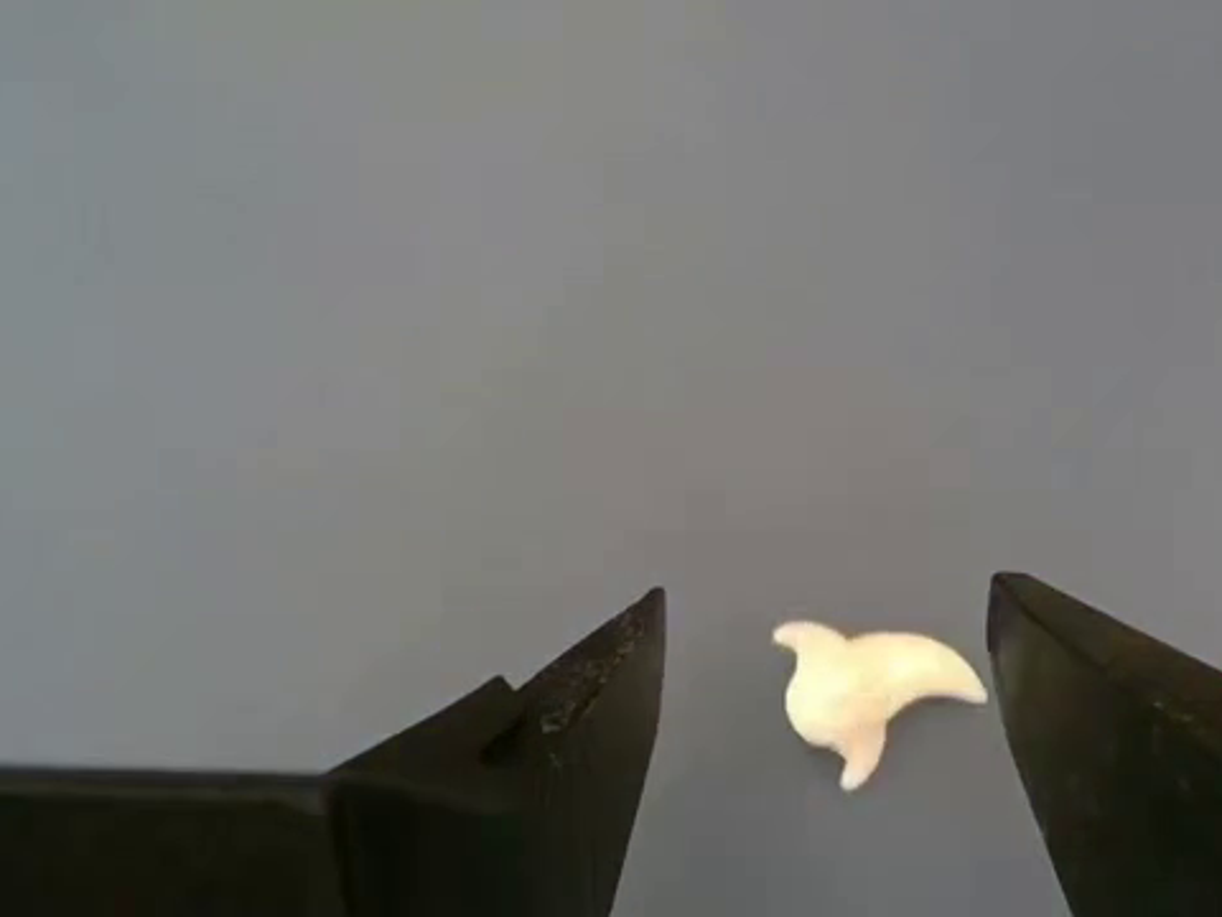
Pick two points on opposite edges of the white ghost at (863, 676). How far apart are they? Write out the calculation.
Real size ~ 2.6 cm
Edge pixels: (791, 725), (926, 635)
Size in pixels = sqrt((926 - 791)**2 + (725 - 635)**2) = 162 px
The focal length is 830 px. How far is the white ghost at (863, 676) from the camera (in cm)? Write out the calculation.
Distance = focal length * real size / size in pixels = 830 * 2.6 / 162 = 13.3 cm
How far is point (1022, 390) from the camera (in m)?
0.157
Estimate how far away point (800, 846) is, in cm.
12.5
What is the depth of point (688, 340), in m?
0.162
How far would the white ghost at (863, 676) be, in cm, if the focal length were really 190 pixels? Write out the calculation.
Distance = focal length * real size / size in pixels = 190 * 2.6 / 162 = 3.0 cm
